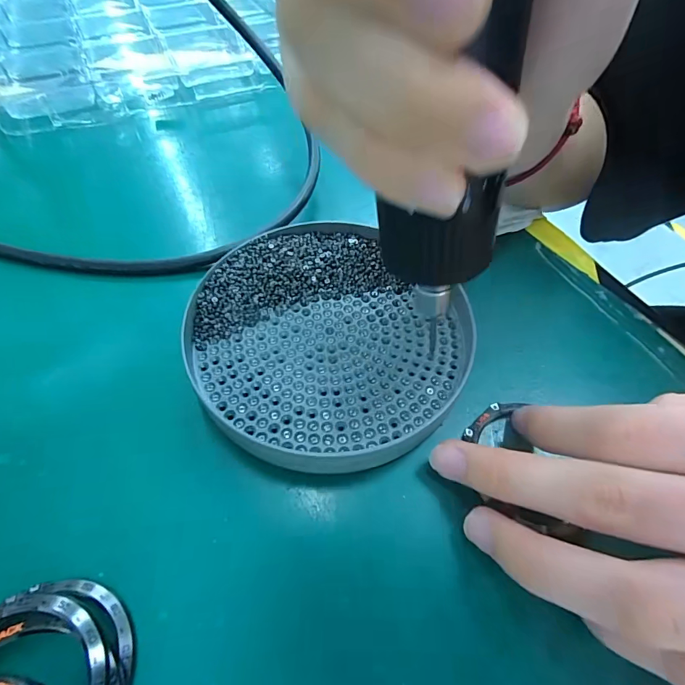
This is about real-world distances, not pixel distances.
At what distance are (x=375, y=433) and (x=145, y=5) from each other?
0.516 metres

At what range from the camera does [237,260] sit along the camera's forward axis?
178 mm

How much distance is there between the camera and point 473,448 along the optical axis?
0.130 metres

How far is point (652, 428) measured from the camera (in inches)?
4.10

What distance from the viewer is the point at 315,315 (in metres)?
0.174

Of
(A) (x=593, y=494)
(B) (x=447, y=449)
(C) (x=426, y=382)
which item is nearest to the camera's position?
(A) (x=593, y=494)

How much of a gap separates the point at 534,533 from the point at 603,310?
0.125 metres

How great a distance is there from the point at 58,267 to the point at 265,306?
109 millimetres

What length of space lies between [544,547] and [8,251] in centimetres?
25.7

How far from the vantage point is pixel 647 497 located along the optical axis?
9.8 cm

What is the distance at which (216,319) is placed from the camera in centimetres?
16.7

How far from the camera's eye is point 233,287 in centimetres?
17.2

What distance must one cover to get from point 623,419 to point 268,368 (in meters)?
0.118

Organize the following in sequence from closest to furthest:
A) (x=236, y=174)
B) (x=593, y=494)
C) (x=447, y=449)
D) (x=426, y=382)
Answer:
(x=593, y=494), (x=447, y=449), (x=426, y=382), (x=236, y=174)

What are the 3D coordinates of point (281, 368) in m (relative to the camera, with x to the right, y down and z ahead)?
(-0.024, 0.010, 0.159)

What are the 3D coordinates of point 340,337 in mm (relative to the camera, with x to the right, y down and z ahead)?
(-1, -2, 168)

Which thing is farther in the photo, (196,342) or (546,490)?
(196,342)

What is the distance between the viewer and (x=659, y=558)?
0.322 feet

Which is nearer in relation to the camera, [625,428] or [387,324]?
[625,428]

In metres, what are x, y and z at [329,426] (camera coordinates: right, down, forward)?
(-0.005, 0.031, 0.145)

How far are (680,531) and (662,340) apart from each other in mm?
115

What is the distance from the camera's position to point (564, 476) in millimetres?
111

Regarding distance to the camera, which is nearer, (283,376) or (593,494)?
(593,494)
